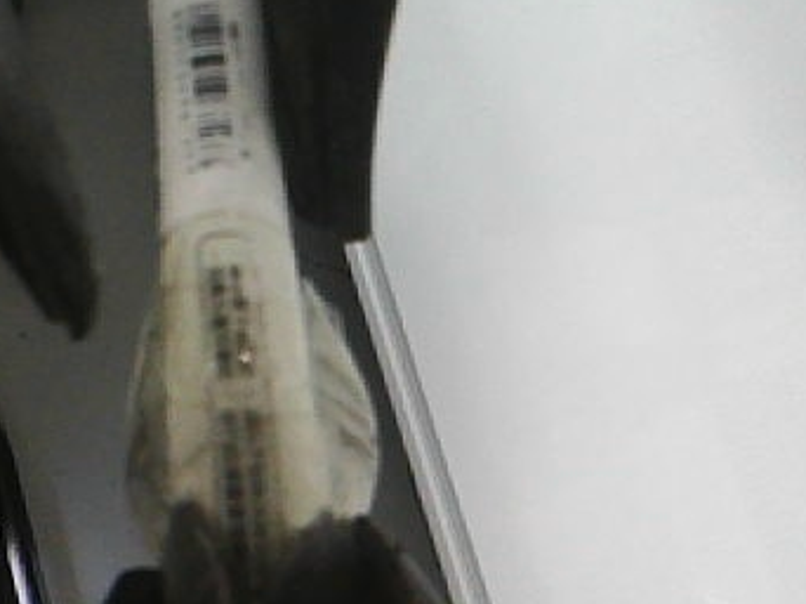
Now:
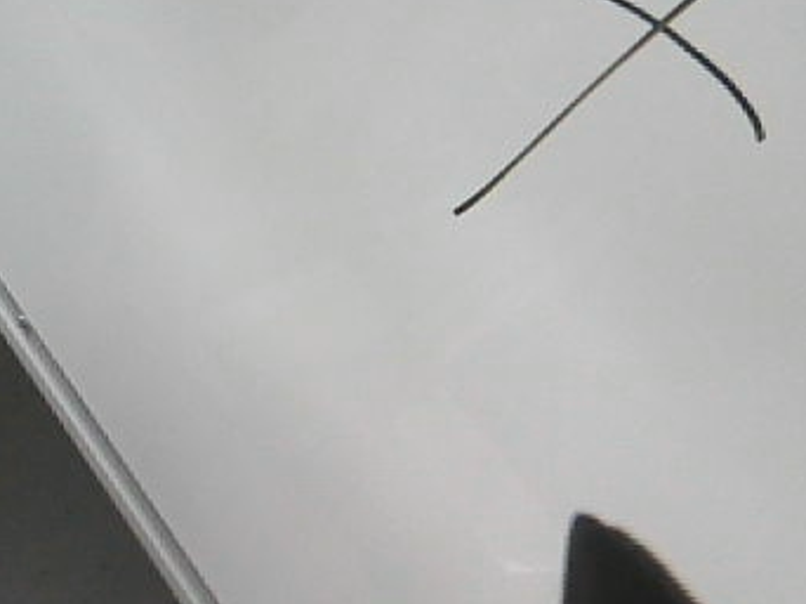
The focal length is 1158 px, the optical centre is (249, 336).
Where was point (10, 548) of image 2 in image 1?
hidden
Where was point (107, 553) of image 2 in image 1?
hidden
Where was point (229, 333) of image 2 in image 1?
[583, 303]
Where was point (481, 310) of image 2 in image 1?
out of view
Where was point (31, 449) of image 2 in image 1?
hidden
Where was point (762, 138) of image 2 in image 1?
out of view
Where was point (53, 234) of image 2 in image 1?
[423, 144]
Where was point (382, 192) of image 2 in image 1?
out of view
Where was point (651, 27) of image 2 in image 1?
out of view
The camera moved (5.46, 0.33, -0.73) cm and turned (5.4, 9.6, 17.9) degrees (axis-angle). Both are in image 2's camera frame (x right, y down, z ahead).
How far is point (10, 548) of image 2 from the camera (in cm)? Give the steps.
Same point in image 1: hidden, so can't triangulate
Depth ≈ 117.5 cm
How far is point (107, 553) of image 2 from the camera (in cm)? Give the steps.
Same point in image 1: hidden, so can't triangulate
Depth ≈ 118.6 cm
